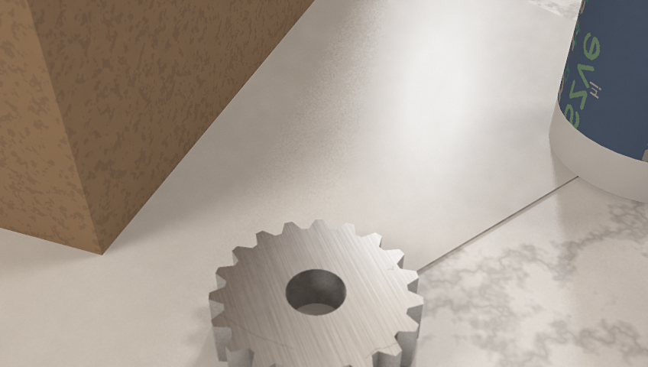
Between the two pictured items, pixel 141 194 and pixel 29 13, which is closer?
pixel 29 13

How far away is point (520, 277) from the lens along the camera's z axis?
0.617 feet

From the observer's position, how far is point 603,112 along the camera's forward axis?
204 millimetres

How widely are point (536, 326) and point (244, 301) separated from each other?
76mm

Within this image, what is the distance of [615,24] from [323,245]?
0.103 m

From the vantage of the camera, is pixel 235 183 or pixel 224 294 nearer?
pixel 224 294

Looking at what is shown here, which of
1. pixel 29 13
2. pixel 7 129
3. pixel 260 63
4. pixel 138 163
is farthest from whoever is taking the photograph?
pixel 260 63

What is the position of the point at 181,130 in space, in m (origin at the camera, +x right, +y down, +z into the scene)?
(-0.047, -0.018, 0.224)

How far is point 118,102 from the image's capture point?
0.185 meters

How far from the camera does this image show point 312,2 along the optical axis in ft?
1.061

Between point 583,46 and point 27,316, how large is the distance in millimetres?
177

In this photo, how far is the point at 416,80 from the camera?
26.8 centimetres

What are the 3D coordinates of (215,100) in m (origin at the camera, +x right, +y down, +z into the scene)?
(-0.039, -0.030, 0.243)

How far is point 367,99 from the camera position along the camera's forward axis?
0.845 ft

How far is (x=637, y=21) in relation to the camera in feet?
0.603

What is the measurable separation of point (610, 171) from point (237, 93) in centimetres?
13.7

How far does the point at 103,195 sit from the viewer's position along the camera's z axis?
18.8 centimetres
